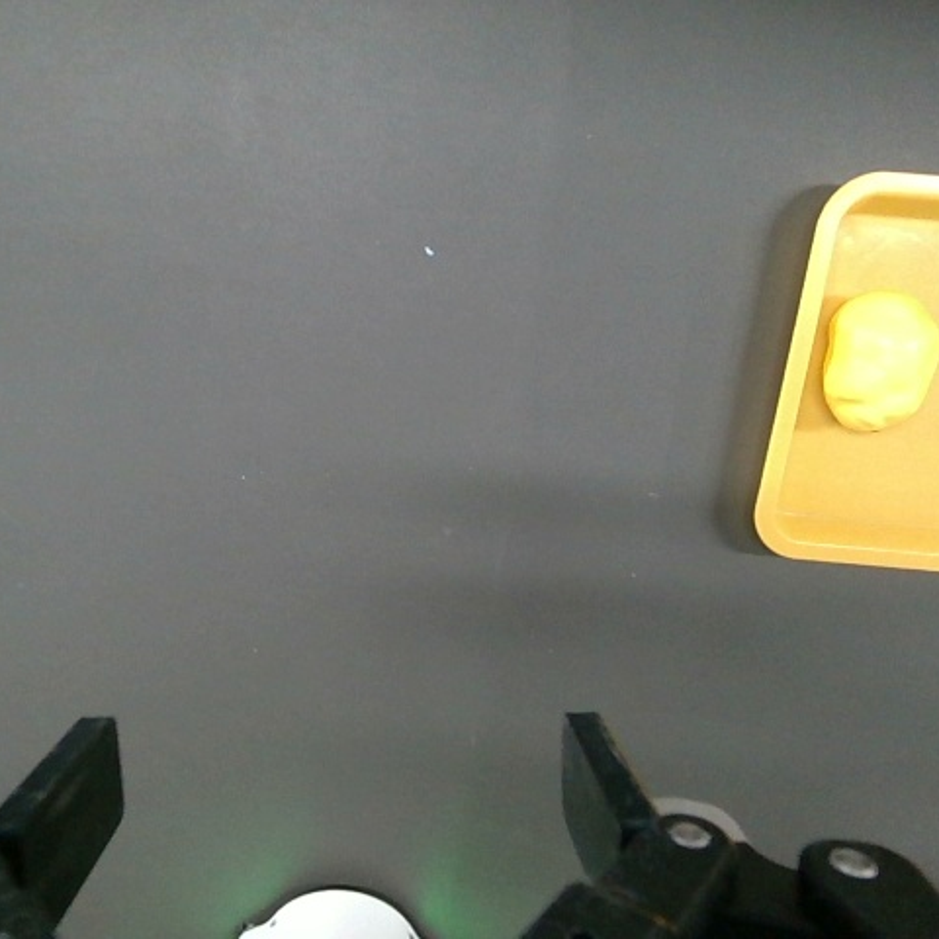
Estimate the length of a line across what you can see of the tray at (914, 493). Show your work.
True size ≈ 26.4 cm
Edges: (881, 564), (913, 174)
Size in pixels = sqrt((913 - 881)^2 + (564 - 174)^2) = 391 px
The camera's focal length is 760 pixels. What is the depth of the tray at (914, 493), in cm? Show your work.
Depth = focal length * true size / size in pixels = 760 * 26.4 / 391 = 51.3 cm
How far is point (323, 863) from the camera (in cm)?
65.9
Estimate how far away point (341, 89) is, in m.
0.50
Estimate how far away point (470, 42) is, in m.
0.49
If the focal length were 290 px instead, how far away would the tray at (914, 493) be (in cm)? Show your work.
Depth = focal length * true size / size in pixels = 290 * 26.4 / 391 = 19.6 cm
